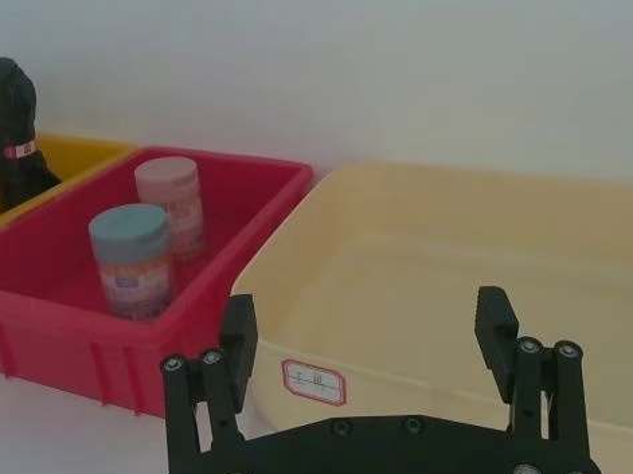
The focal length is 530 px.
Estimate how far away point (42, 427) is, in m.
0.306
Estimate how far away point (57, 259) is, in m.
0.413
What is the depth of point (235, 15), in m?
0.451
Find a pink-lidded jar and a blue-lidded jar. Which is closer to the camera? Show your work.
Pink-lidded jar: at (168, 181), depth ≈ 41.6 cm
Blue-lidded jar: at (129, 235), depth ≈ 33.4 cm
Compare the depths: 33.4 < 41.6
Closer: blue-lidded jar
